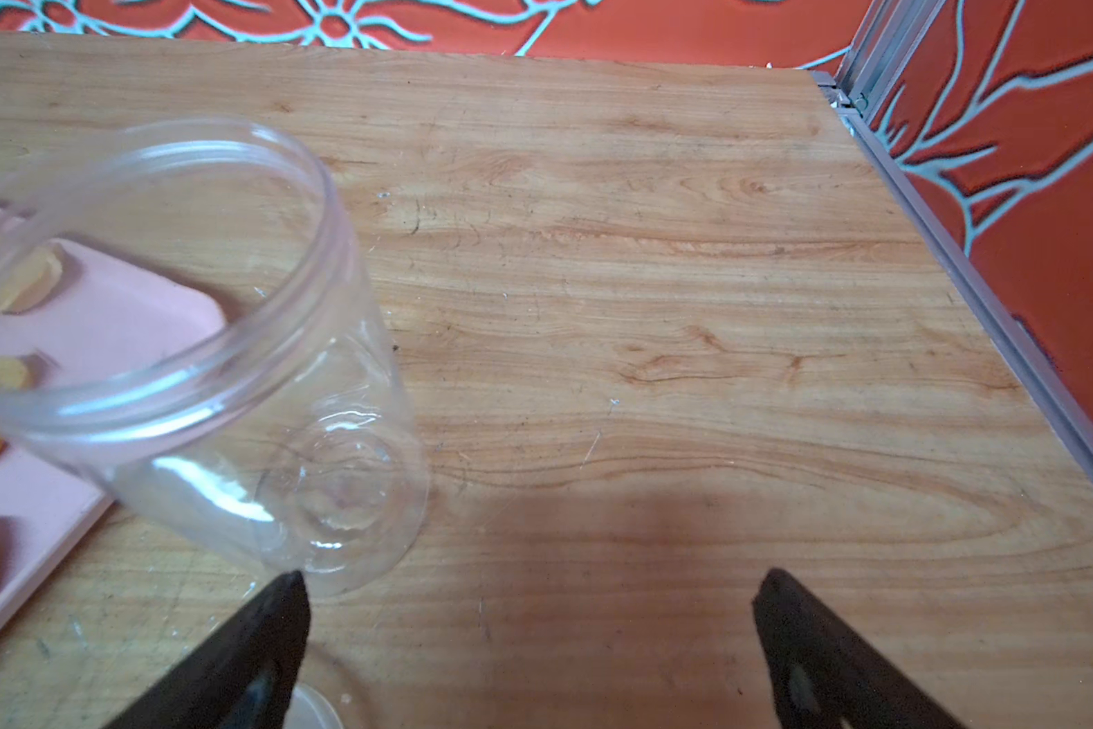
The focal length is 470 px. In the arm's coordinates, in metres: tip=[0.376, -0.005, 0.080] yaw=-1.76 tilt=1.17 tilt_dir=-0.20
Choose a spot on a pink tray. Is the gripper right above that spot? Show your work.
Pink tray: pixel (23, 502)
Spot straight below the gripper: (531, 651)
Error right in the image: about -0.176 m
Error up in the image: about 0.038 m
Image right, in the arm's axes = (cos(yaw), sin(yaw)) = (cos(-1.76), sin(-1.76)) = (-0.188, -0.982)
Image up, in the arm's axes = (-sin(yaw), cos(yaw)) = (0.982, -0.188)
Move = error right * image right + error up * image up = -0.176 * (-0.188, -0.982) + 0.038 * (0.982, -0.188) = (0.070, 0.166) m
Goal = tip + move = (0.376, -0.005) + (0.070, 0.166) = (0.446, 0.161) m
Length of the move = sqrt(0.070^2 + 0.166^2) = 0.180 m
Lined up (within 0.02 m)? 0.180 >= 0.02, so no
